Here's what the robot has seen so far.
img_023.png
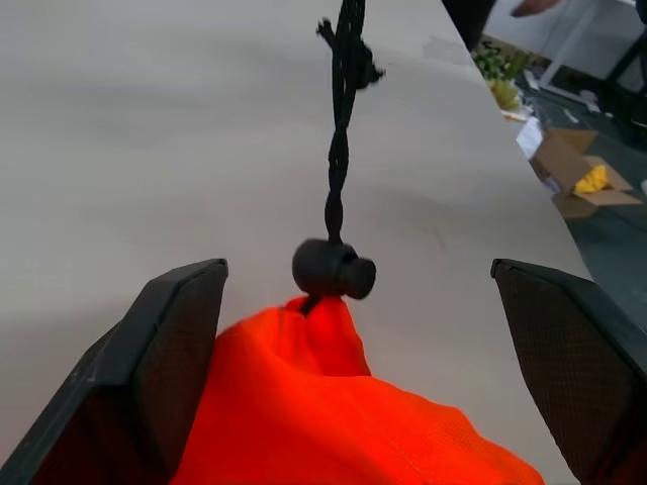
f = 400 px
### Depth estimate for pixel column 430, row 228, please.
About 21.1cm.

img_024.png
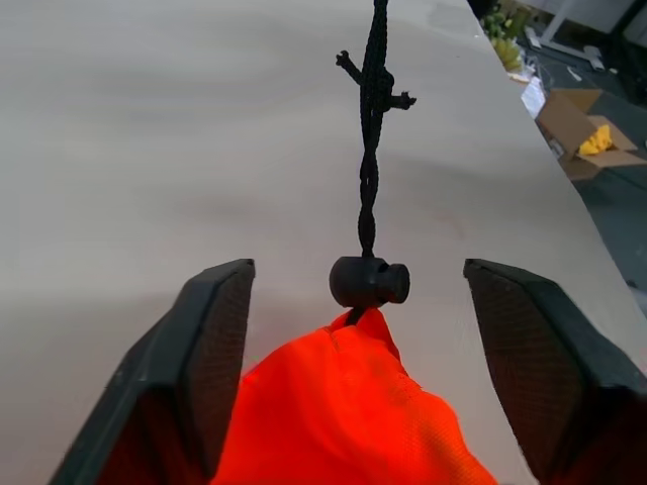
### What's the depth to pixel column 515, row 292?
About 8.0cm.

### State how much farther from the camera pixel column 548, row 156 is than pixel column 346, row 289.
About 17.5cm.

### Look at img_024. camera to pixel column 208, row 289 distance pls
About 7.7cm.

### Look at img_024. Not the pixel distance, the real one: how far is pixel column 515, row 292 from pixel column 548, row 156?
About 24.1cm.

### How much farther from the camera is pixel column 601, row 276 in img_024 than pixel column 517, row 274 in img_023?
12.2cm.

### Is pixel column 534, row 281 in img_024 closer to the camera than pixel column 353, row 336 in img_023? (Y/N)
Y.

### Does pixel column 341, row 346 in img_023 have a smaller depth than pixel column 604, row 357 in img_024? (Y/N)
N.

